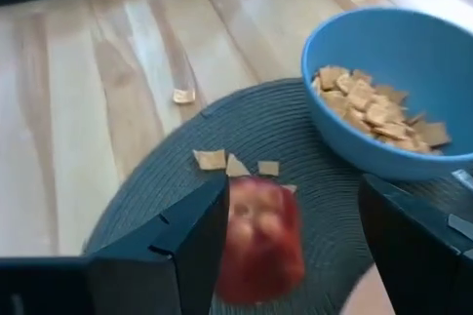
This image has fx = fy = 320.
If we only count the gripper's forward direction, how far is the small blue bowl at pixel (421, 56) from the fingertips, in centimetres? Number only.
18
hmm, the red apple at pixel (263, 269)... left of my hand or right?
left
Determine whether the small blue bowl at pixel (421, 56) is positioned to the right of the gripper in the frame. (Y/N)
Y
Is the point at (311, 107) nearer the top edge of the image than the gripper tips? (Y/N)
Y
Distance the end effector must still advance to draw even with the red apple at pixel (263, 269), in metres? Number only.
0.02
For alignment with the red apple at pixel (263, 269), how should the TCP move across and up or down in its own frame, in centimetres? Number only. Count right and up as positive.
(-1, -5)
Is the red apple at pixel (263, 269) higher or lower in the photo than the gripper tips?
lower
